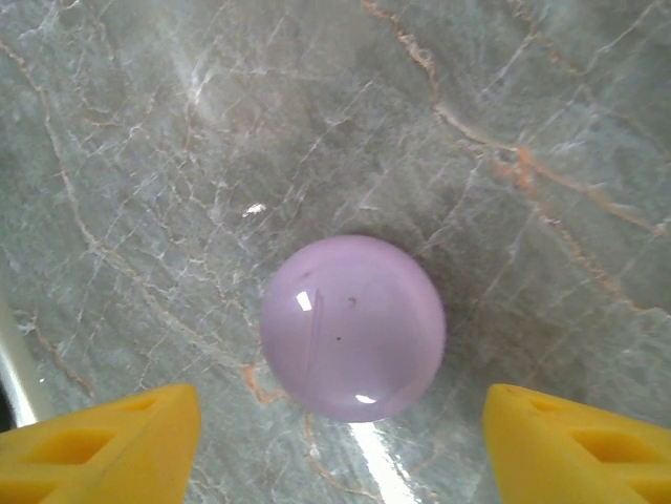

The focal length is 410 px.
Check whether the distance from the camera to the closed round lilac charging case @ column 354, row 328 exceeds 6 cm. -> yes
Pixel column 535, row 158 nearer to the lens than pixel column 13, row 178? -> yes
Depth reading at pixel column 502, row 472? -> 8.5 cm
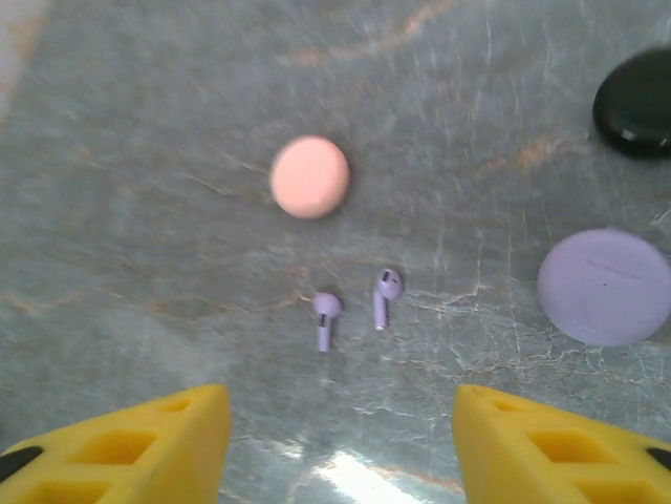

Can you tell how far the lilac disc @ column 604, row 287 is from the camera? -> 16.6 cm
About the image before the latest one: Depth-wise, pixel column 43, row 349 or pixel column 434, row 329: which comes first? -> pixel column 434, row 329
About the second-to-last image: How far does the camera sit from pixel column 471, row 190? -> 11.0 cm
